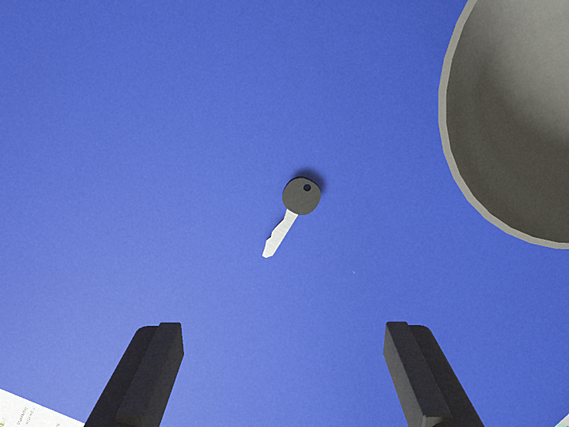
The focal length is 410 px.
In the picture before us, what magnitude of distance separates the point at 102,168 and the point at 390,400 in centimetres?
22.5

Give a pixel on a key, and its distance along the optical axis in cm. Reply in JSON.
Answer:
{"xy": [295, 207], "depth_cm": 21.6}

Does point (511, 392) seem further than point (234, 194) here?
Yes

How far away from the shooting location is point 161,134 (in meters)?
0.21

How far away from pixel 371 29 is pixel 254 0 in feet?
0.18

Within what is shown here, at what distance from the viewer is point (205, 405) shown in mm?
269

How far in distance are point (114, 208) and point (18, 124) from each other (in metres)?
0.06

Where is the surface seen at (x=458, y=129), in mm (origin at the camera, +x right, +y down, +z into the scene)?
(80, -38, 188)

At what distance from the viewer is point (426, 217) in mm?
222

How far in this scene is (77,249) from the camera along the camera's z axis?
22.9cm

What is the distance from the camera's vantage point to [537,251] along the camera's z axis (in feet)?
0.75

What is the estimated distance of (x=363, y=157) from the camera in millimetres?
210

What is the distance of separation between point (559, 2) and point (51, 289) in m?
0.30

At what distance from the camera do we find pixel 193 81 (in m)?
0.20

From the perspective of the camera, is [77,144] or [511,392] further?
[511,392]

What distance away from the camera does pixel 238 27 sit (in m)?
0.19

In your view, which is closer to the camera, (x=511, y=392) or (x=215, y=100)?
(x=215, y=100)

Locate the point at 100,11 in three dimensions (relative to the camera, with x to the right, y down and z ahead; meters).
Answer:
(-0.084, -0.092, 0.187)
